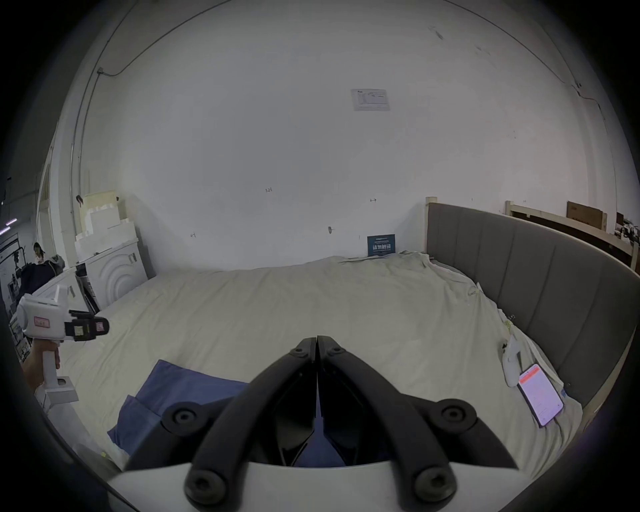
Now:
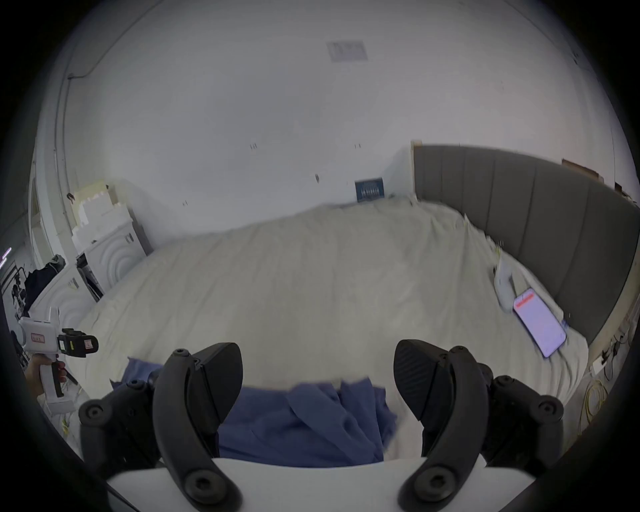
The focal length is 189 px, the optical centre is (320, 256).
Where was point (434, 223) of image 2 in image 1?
[447, 292]
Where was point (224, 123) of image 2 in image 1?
[242, 159]
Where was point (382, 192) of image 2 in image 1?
[393, 248]
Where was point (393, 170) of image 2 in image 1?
[406, 226]
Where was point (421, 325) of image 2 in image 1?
hidden
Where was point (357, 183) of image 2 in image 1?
[369, 238]
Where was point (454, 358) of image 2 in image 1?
on the gripper
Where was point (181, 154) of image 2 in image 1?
[195, 183]
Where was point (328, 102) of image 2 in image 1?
[348, 152]
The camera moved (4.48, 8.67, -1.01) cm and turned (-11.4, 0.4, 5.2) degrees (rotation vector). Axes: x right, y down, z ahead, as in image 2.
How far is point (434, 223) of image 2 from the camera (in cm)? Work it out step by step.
Match in image 1: (447, 292)
Lens distortion: too large to triangulate
Depth ≈ 60.1 cm
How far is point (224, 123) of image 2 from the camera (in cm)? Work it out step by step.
Match in image 1: (242, 159)
Lens distortion: too large to triangulate
Depth ≈ 88.7 cm
